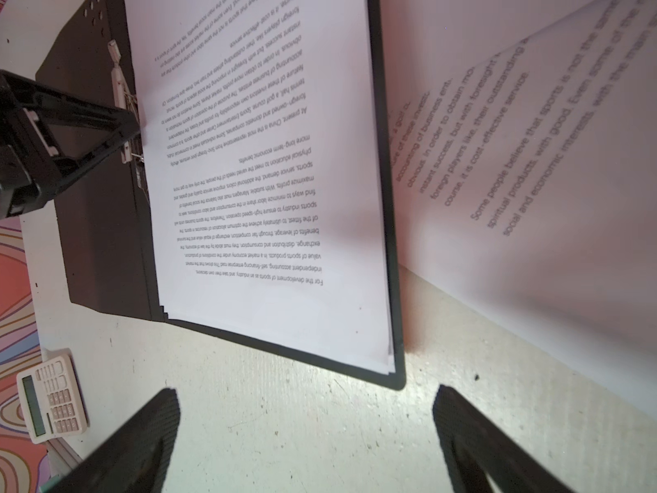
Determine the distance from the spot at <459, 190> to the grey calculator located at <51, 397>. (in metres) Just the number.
0.642
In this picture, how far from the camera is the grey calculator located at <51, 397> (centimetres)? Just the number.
41.3
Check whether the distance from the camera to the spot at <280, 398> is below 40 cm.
Yep.
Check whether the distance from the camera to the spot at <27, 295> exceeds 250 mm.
Yep.
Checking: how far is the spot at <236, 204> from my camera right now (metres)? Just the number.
0.195
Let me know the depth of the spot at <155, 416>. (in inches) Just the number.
3.0
